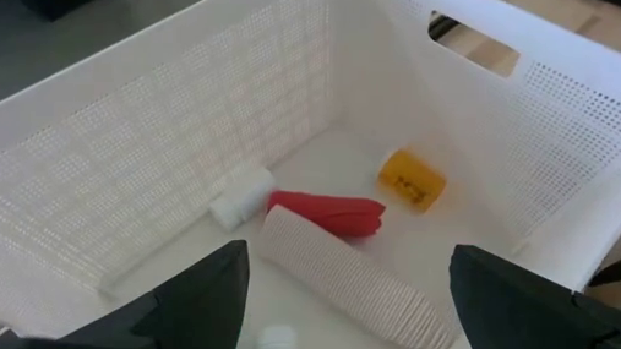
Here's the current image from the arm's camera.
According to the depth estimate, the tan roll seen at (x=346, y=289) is 0.36 m from the camera.
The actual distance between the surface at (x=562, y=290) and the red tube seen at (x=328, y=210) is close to 0.31 m.
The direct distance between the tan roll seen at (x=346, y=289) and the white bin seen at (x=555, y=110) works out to 0.22 m.
